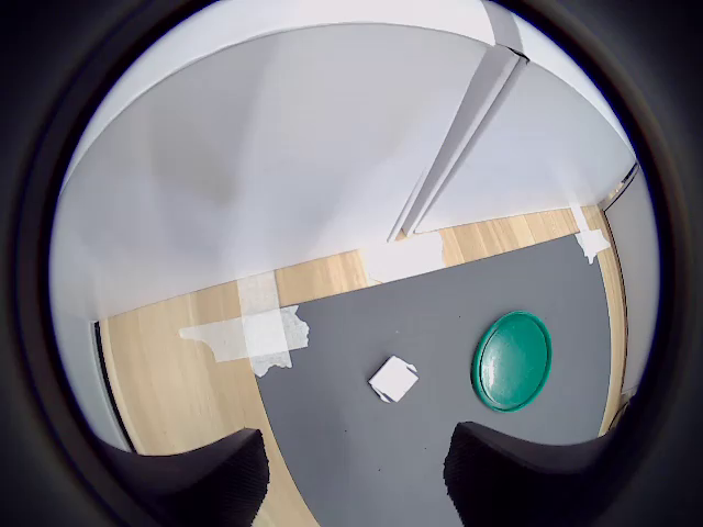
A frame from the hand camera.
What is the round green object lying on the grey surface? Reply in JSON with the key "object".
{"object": "shallow dish or lid"}
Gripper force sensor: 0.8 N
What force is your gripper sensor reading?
The gripper force sensor is reading 0.8 N.
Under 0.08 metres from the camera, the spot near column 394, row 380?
no
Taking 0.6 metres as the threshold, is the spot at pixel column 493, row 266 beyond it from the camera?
no
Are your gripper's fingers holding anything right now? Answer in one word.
No
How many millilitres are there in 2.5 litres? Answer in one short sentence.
There are 2,500 millilitres in 2.5 litres.
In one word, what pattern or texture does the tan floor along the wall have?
Woodgrain
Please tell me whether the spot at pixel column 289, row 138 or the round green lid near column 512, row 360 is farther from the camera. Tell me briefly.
The round green lid near column 512, row 360.
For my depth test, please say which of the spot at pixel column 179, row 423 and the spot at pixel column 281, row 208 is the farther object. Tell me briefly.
The spot at pixel column 179, row 423, I'd say.
